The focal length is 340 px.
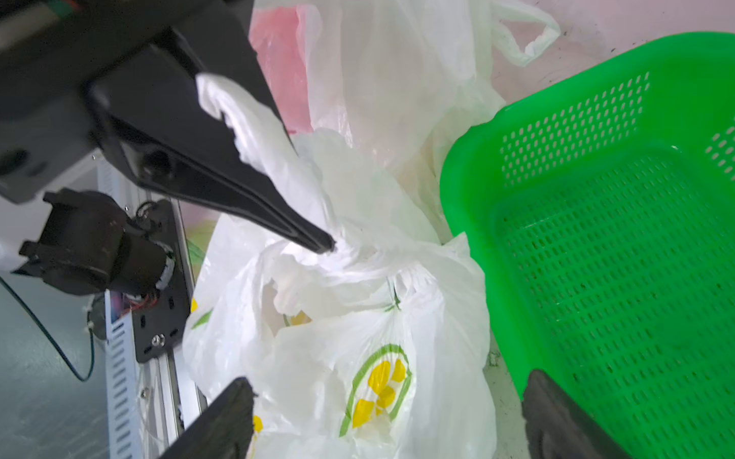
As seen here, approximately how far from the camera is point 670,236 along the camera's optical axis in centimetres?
28.6

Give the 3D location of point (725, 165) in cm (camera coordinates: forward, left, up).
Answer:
(27.3, -30.8, 5.1)

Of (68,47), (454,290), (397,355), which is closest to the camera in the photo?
(68,47)

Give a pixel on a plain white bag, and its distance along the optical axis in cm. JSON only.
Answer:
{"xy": [392, 34], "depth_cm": 20.8}

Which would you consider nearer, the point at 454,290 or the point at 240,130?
the point at 240,130

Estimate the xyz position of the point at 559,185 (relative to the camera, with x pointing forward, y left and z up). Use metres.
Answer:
(0.330, -0.193, 0.042)

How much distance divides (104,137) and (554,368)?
322mm

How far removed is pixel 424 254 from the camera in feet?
0.48

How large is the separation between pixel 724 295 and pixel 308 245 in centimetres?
33.7

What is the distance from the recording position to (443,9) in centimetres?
20.1

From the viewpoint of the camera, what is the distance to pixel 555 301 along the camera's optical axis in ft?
1.00

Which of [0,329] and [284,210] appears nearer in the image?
[284,210]

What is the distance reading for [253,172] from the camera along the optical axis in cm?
10.5

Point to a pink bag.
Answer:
[280,49]

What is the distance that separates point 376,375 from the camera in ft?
0.62

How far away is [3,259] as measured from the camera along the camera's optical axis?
0.30 metres

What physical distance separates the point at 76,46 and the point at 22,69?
0.47 inches

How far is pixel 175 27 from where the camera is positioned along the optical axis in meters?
0.10
